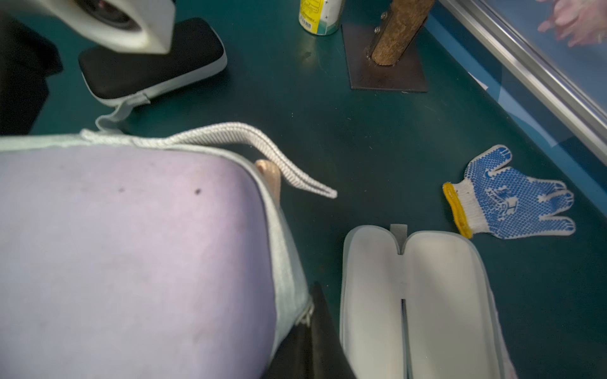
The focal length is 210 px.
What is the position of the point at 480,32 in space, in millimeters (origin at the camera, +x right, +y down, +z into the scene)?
(311, -238, 371)

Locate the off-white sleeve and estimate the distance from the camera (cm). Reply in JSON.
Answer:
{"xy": [442, 295], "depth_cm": 23.9}

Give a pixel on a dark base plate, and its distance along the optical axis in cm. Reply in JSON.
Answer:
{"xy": [388, 75], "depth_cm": 38.7}

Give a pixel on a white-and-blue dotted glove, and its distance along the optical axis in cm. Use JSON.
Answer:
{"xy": [512, 203], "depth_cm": 31.6}

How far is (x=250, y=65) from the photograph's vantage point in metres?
0.36

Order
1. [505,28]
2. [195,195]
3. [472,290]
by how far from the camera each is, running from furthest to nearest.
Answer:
[505,28]
[472,290]
[195,195]

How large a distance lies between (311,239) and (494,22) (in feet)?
1.51

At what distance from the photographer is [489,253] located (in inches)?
11.76

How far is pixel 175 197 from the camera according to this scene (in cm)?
6.6

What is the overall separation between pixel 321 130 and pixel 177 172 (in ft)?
0.92

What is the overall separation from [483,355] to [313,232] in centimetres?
20.0

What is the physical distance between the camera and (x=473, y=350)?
0.21 metres

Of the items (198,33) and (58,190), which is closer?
(58,190)

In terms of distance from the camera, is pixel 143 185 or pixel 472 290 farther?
pixel 472 290

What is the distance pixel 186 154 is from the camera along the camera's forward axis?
2.90 inches

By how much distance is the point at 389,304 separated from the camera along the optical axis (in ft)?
0.81

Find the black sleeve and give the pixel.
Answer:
(147, 65)

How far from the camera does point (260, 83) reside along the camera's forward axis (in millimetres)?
348

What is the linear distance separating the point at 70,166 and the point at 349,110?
13.26 inches

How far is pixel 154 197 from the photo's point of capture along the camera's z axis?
0.216ft

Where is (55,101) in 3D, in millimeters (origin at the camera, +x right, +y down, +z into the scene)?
(-341, -99, 292)
